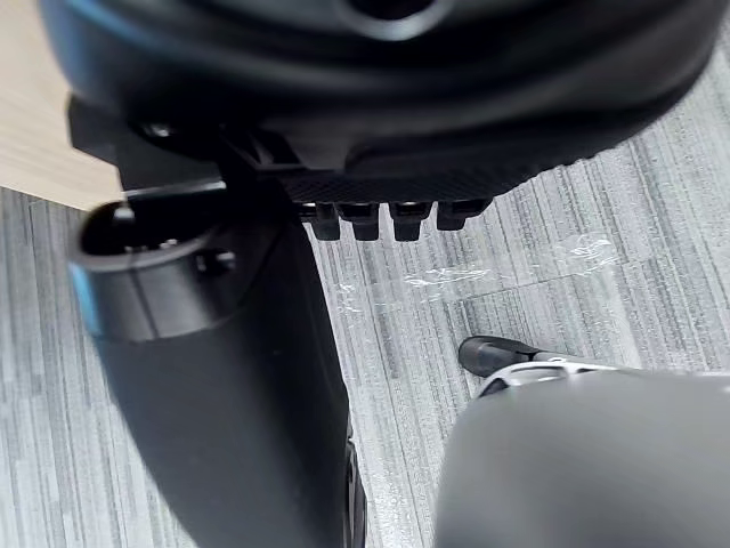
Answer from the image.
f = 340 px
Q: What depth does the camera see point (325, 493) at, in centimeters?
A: Approx. 6.7cm.
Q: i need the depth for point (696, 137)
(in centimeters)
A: Approx. 54.3cm.
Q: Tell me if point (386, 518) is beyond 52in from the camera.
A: No.
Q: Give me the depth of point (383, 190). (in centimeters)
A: Approx. 6.9cm.
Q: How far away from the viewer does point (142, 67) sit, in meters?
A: Approx. 0.040m.
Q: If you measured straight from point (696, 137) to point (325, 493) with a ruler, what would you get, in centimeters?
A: Approx. 76.0cm.
